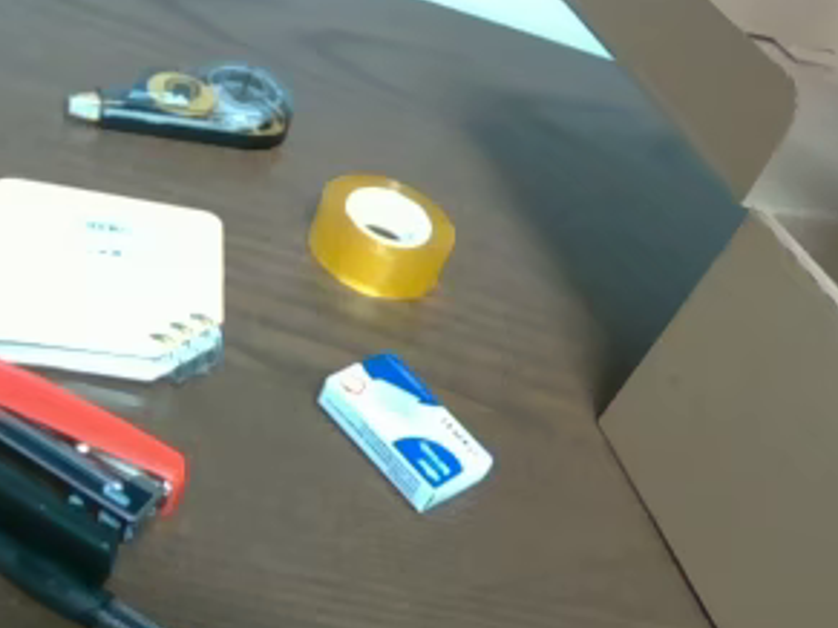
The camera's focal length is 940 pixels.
- Could you tell me the width of the tape roll near (384, 234) in mm? A rough figure will do.
- 52 mm
